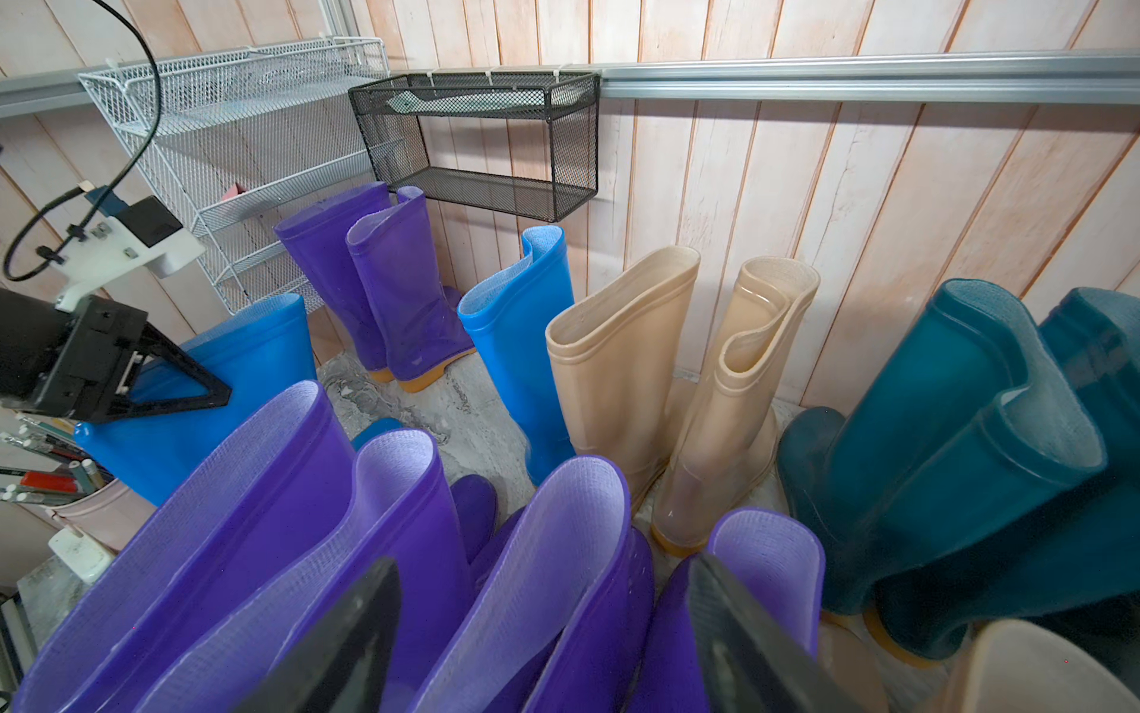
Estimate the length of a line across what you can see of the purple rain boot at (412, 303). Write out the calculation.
Physical span ≈ 26.6 cm
Edges: (382, 210), (437, 379)
Apparent span = √((437 − 382)² + (379 − 210)²) = 178 px
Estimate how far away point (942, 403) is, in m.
0.287
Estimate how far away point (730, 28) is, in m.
0.430
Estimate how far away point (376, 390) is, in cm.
69.0
